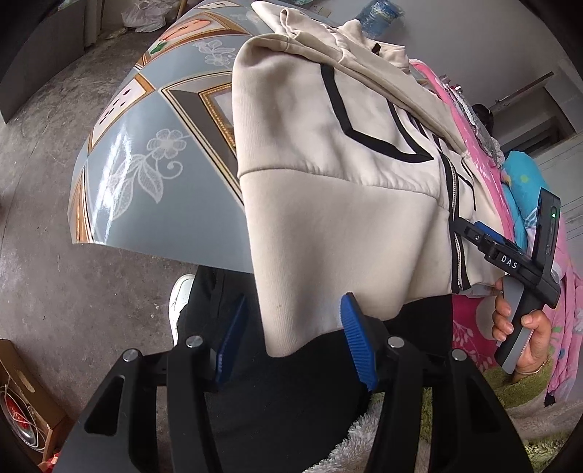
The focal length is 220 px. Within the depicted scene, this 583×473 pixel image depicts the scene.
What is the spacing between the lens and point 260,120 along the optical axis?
11.0 centimetres

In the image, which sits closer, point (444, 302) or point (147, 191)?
point (147, 191)

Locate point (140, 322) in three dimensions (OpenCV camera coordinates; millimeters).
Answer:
(-367, 190, 429)

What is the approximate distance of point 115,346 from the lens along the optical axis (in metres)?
0.379

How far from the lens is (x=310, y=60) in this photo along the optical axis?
0.185 m

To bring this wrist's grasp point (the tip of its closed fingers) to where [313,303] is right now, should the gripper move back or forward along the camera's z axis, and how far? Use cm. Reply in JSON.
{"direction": "back", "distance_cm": 2.1}

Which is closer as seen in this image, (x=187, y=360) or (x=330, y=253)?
(x=187, y=360)

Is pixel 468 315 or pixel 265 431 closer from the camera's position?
pixel 265 431

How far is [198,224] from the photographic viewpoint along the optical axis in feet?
0.321

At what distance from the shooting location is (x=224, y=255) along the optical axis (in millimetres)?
102

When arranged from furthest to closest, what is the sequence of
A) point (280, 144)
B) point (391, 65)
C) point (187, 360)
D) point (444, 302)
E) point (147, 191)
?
point (391, 65), point (444, 302), point (280, 144), point (147, 191), point (187, 360)

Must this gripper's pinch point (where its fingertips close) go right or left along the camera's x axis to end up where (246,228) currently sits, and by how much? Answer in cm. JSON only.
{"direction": "left", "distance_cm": 2.2}

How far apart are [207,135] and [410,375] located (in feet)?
0.469

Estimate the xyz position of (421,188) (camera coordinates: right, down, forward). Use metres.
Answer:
(0.104, -0.045, 0.154)

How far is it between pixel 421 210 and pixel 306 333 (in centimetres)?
12.2

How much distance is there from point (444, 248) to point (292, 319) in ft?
0.557

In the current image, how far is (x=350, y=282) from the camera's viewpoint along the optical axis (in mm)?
121

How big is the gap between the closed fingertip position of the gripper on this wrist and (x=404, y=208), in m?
0.101

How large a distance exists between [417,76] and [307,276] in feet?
2.393

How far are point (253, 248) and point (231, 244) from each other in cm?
1.3

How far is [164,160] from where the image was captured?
0.314 ft

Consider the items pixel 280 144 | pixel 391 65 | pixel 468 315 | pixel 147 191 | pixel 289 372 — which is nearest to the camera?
pixel 147 191

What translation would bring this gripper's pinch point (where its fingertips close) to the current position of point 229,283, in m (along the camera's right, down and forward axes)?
(-0.041, -0.009, 0.014)

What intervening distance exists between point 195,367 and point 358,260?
9.9 centimetres

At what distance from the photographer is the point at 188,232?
95mm

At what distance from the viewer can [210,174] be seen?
10.3cm

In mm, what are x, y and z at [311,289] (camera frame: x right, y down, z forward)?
(10, 22, 108)
